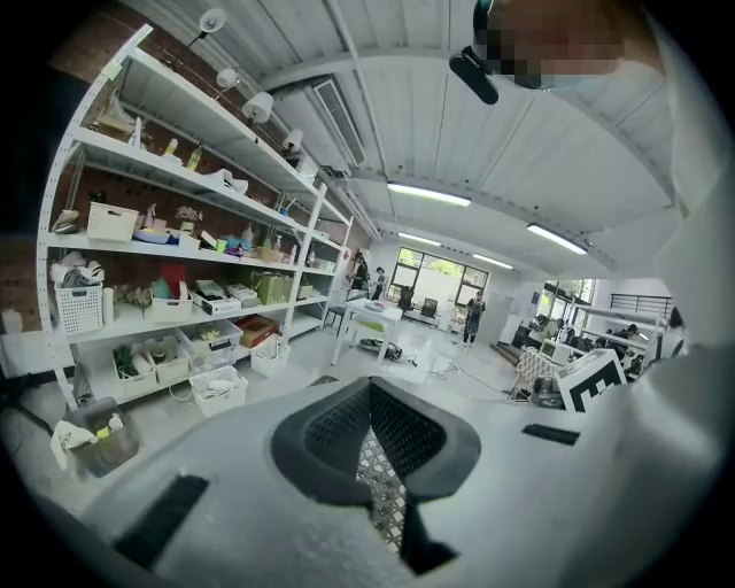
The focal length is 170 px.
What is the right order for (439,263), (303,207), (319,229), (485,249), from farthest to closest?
(439,263), (485,249), (319,229), (303,207)

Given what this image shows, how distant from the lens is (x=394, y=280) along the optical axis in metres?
5.590

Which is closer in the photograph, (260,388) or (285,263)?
(260,388)

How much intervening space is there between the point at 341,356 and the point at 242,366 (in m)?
1.218

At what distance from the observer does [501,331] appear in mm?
5145

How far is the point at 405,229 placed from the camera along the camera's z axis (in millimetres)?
4646

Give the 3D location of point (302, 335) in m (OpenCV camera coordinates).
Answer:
(-0.991, 0.621, 2.468)

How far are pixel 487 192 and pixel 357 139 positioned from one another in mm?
2028

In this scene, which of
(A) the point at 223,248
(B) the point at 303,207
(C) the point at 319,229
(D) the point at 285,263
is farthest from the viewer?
(C) the point at 319,229

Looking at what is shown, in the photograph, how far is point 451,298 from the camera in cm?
517.8

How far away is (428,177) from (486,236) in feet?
7.567

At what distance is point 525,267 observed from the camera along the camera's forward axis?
3.865m

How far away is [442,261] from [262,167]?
518.5 centimetres

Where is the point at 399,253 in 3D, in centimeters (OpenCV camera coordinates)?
(96.7, -132.4, 541.9)

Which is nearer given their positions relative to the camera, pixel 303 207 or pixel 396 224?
pixel 303 207

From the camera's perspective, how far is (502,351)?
4.448 meters

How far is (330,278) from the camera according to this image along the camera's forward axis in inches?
112.26

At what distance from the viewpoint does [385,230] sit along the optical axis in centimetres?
528.1

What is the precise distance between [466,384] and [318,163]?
4029 millimetres

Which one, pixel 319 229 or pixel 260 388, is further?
pixel 319 229

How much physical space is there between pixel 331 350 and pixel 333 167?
2.689 metres

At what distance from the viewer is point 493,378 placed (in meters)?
2.624

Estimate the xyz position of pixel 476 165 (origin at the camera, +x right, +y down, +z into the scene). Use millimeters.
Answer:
(1380, -1661, 1722)
